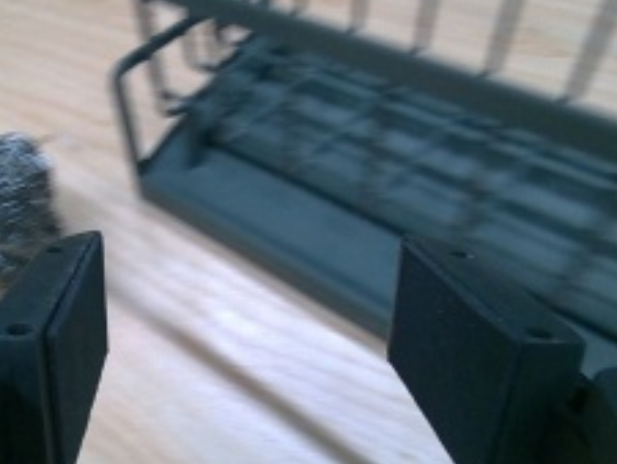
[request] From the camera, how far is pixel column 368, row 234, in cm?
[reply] Approximately 20.8 cm.
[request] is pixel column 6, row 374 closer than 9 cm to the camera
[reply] Yes
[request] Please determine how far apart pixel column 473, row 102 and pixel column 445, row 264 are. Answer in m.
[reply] Approximately 0.051 m.
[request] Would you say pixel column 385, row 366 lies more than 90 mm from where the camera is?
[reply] Yes
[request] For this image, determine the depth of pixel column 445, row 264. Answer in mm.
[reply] Roughly 96 mm from the viewpoint.
